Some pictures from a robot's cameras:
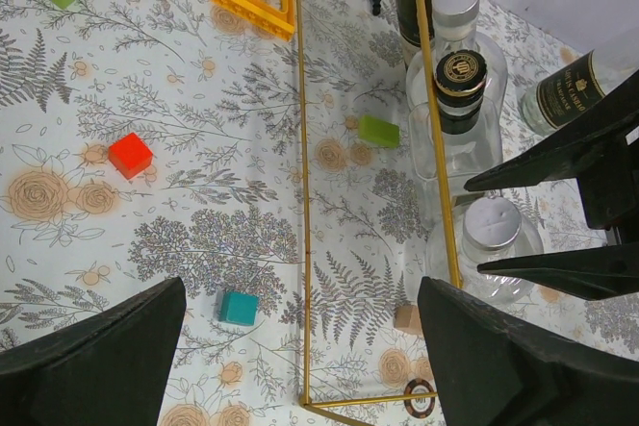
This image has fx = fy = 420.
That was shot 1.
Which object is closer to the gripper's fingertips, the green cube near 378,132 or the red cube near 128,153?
the red cube
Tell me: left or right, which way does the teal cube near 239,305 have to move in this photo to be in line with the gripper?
right
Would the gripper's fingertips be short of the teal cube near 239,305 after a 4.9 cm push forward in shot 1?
yes
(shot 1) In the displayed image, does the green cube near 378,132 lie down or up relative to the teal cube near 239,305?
up
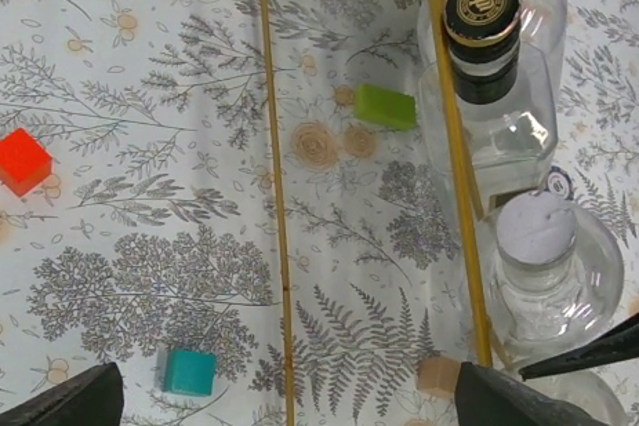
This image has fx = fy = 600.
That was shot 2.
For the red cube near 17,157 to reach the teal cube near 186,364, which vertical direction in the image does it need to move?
down
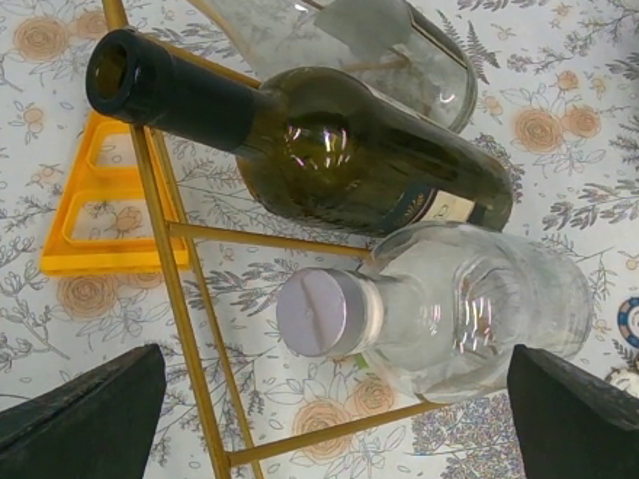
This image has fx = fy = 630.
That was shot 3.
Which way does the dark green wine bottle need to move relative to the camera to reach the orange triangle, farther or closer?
farther
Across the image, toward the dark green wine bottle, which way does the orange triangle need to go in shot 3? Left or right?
right
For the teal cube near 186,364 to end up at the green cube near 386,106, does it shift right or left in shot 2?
right
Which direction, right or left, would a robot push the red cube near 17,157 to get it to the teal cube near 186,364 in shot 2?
right
